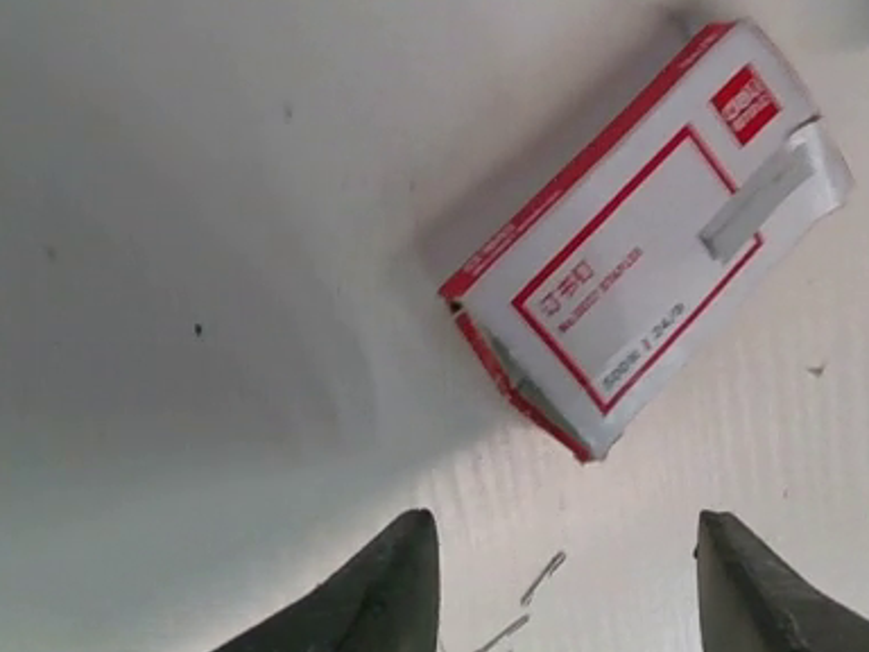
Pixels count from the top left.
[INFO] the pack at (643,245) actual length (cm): 7
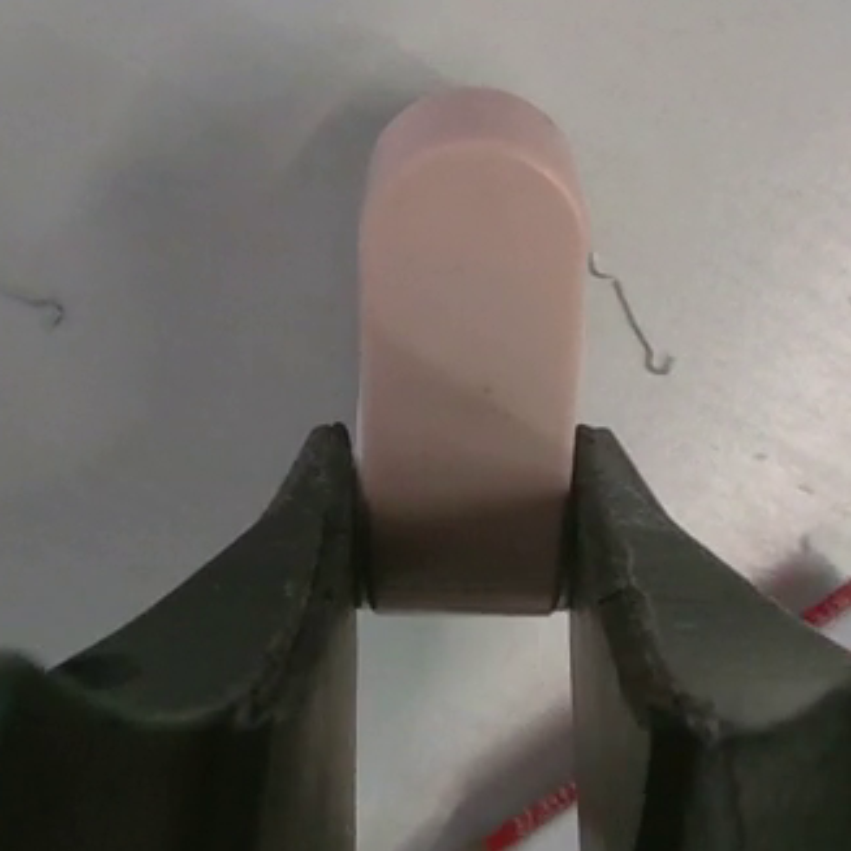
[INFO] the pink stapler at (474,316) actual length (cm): 6
